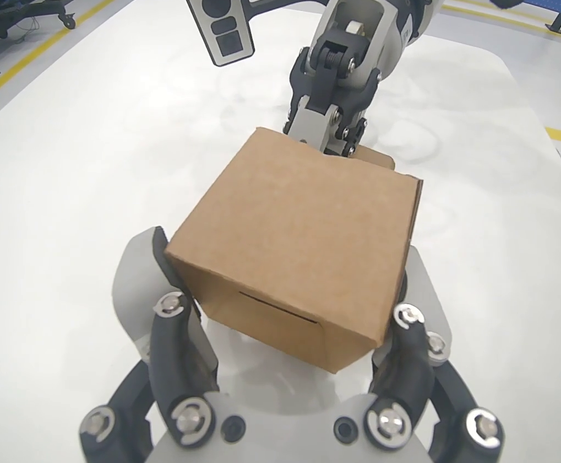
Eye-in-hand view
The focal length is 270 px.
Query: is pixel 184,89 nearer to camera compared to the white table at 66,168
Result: no
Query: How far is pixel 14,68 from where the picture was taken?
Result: I'd say 151.9 cm.
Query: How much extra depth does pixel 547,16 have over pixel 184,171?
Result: 191.6 cm.
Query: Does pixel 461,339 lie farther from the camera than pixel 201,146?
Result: no
